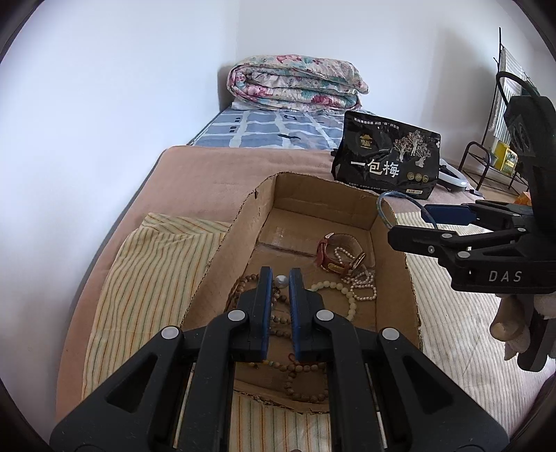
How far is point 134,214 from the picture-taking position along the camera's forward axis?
295 millimetres

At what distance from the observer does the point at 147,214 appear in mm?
297

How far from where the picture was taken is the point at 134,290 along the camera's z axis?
19.4cm

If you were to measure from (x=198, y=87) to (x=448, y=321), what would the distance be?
900 millimetres

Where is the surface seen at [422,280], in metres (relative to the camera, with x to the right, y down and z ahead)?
(0.195, 0.082, 0.235)

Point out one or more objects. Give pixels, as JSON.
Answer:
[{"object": "cardboard box", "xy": [392, 222]}]

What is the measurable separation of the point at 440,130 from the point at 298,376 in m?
2.271

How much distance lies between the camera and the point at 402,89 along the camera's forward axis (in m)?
1.298

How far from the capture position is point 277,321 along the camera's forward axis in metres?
0.185

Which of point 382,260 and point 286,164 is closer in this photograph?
point 382,260

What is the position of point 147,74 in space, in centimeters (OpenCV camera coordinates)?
(-27.4, -30.1, 30.6)

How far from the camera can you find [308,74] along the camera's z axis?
0.890 meters

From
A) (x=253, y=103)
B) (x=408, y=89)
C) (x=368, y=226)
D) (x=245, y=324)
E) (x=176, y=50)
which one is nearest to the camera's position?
(x=245, y=324)

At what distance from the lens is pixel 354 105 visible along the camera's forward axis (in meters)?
1.014

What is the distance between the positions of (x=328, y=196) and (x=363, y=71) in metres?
1.537

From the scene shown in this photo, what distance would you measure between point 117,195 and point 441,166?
0.885 metres

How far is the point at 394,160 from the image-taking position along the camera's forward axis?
1.227 feet

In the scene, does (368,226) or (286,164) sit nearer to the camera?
(368,226)
